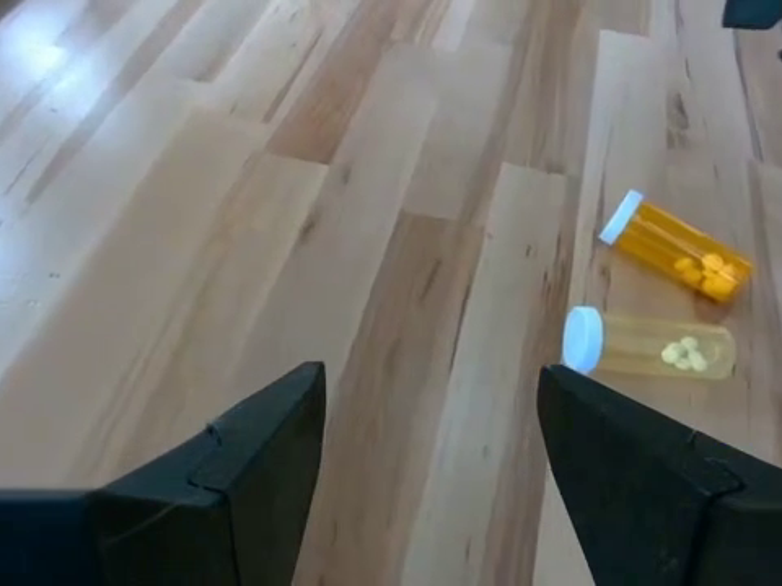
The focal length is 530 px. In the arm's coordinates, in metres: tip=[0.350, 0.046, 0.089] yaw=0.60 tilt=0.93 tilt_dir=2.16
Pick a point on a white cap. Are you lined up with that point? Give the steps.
White cap: pixel (584, 324)
Spot straight below the gripper: (419, 500)
Error right in the picture ≈ 0.067 m
Error up in the picture ≈ 0.062 m
Picture right, in the arm's axes = (cos(yaw), sin(yaw)) = (cos(0.60), sin(0.60)) = (0.825, 0.565)
Picture up, in the arm's axes = (-sin(yaw), cos(yaw)) = (-0.565, 0.825)
Move = error right · picture right + error up · picture up = 0.067 · (0.825, 0.565) + 0.062 · (-0.565, 0.825) = (0.020, 0.089) m
Target = tip + move = (0.350, 0.046) + (0.020, 0.089) = (0.370, 0.135) m
Distance to move = √(0.020² + 0.089²) = 0.091 m
Lined up (within 0.02 m)? 0.091 ≥ 0.02, so no
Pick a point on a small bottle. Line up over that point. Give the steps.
Small bottle: pixel (645, 233)
Spot straight below the gripper: (419, 500)
Error right in the picture ≈ 0.106 m
Error up in the picture ≈ 0.113 m
Picture right, in the arm's axes = (cos(yaw), sin(yaw)) = (cos(0.60), sin(0.60)) = (0.825, 0.565)
Picture up, in the arm's axes = (-sin(yaw), cos(yaw)) = (-0.565, 0.825)
Move = error right · picture right + error up · picture up = 0.106 · (0.825, 0.565) + 0.113 · (-0.565, 0.825) = (0.024, 0.153) m
Target = tip + move = (0.350, 0.046) + (0.024, 0.153) = (0.374, 0.199) m
Distance to move = √(0.024² + 0.153²) = 0.155 m
Lined up already (within 0.02 m)? 0.155 ≥ 0.02, so no
